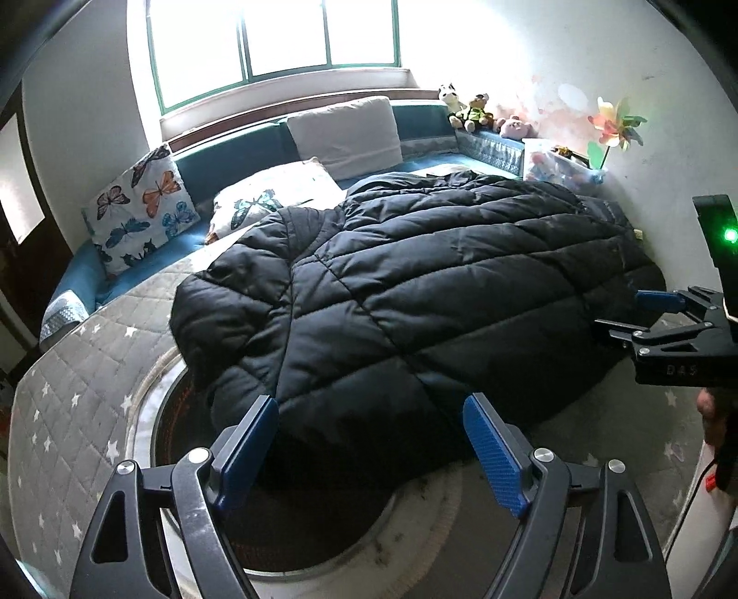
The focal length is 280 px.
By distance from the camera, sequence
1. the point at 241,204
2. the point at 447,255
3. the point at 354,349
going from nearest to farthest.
the point at 354,349 < the point at 447,255 < the point at 241,204

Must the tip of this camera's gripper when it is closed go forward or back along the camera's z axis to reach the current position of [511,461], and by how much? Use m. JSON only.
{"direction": "back", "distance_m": 0.061}

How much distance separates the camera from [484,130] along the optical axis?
140.2cm

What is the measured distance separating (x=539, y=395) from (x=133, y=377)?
1.532 feet

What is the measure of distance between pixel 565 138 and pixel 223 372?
1841 mm

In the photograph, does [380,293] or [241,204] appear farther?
[241,204]

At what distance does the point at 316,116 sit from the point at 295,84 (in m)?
0.843

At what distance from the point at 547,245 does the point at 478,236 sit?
7.6cm

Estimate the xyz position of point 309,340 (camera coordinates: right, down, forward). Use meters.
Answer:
(-0.037, 0.015, 0.172)

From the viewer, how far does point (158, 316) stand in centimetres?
35.9

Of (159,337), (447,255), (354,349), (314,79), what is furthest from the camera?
(314,79)

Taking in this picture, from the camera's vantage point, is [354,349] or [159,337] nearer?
[354,349]

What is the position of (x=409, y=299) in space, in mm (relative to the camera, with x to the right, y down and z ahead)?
(26, -11, 187)

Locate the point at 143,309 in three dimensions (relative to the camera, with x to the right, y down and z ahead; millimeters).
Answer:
(-392, -10, 373)

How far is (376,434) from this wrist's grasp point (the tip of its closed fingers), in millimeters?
38

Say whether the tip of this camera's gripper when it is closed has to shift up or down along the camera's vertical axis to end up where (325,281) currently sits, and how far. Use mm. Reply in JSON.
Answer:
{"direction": "up", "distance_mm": 60}

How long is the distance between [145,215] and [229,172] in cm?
50.9

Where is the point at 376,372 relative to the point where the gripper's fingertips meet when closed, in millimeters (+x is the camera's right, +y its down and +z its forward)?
(4, -2, 31)

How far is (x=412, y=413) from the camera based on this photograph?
0.154 metres

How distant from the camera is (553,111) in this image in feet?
3.380

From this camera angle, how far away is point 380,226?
0.836 feet

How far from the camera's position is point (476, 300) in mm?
186

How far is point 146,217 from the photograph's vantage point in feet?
3.419

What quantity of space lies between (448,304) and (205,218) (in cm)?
148.5

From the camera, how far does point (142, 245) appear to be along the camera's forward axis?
3.521 feet

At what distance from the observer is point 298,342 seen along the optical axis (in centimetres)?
17.2

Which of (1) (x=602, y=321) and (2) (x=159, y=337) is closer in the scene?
(1) (x=602, y=321)
